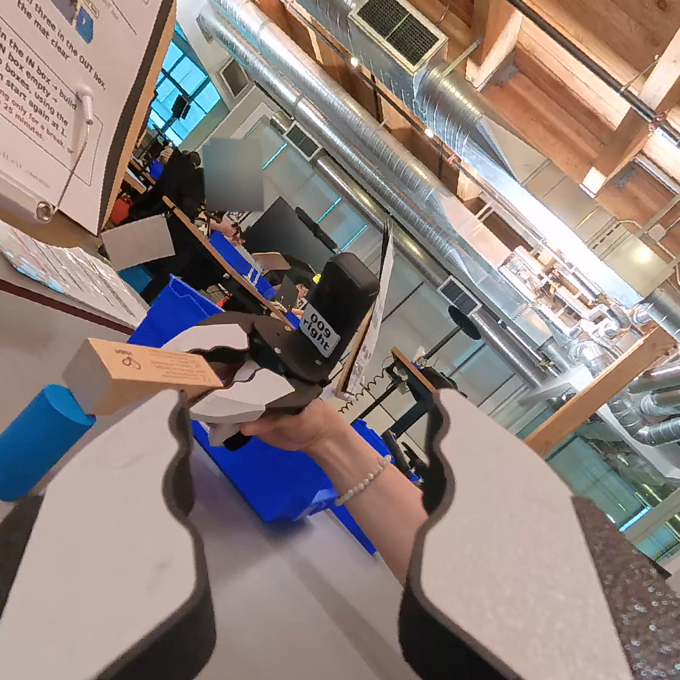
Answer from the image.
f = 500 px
<question>Need to know if the blue cylinder at pixel (28, 444) is further from the camera than the spot at (126, 587). (yes/no)</question>
<answer>yes</answer>
<question>Is the spot at (126, 48) nearer the camera than the spot at (436, 8), or is it the reverse?</question>
<answer>the spot at (126, 48)</answer>
<question>Which one is more distant from the lens: the spot at (585, 315) or the spot at (555, 434)?</question>
<answer>the spot at (585, 315)</answer>
<question>What's the camera's distance to the spot at (217, 348)?</question>
<answer>0.359m</answer>
<question>distance the spot at (125, 624) and the blue cylinder at pixel (28, 444)</question>
<answer>0.216m</answer>
<question>Say whether the spot at (125, 624) is located less than 0.04m from the camera that shot this. (yes/no)</question>
<answer>no</answer>
<question>How distant is the spot at (126, 587) from the spot at (126, 48)?</question>
<answer>0.424m</answer>
